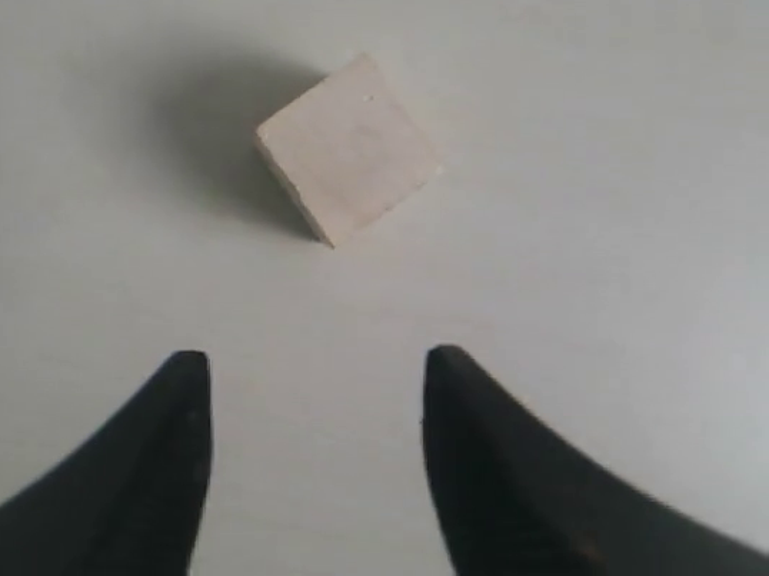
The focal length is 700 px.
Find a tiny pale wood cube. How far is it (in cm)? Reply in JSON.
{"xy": [345, 147], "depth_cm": 19.8}
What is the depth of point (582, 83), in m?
0.244
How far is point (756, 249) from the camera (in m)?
0.247
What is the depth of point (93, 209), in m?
0.232
